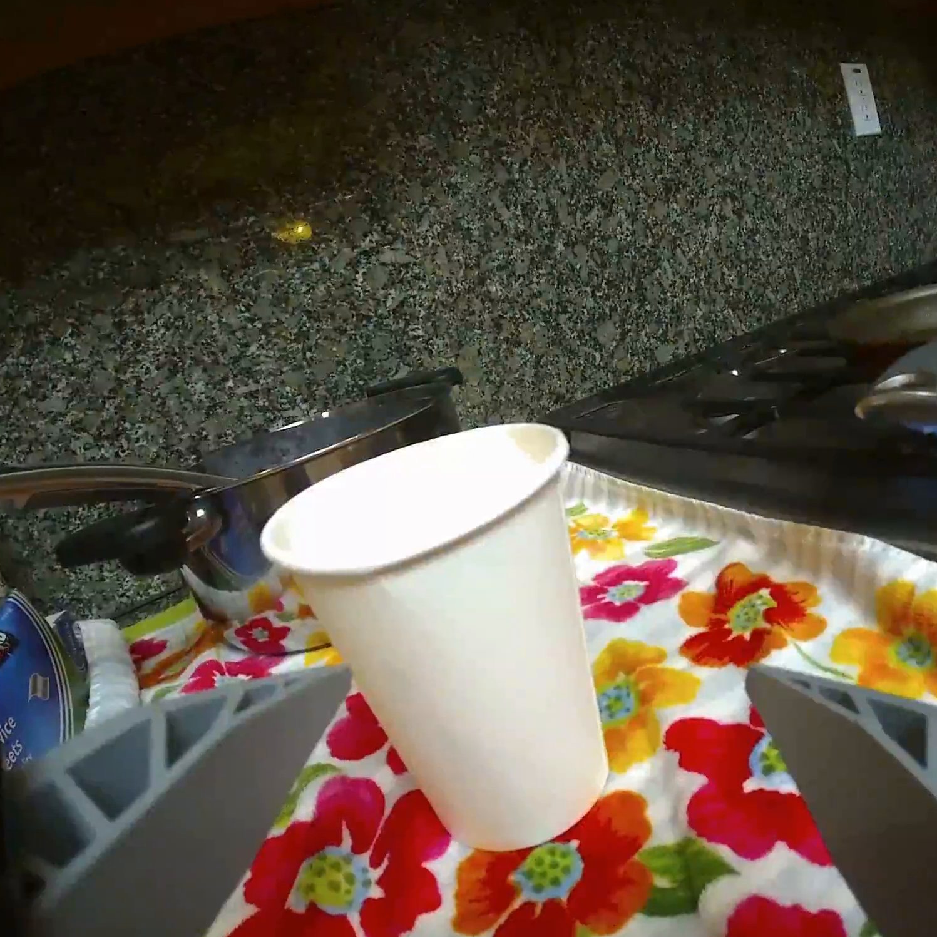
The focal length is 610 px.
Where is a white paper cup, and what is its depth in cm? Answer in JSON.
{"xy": [452, 624], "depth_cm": 13.3}
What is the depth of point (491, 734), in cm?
14.9
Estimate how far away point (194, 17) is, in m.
0.422
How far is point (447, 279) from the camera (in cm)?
59.0
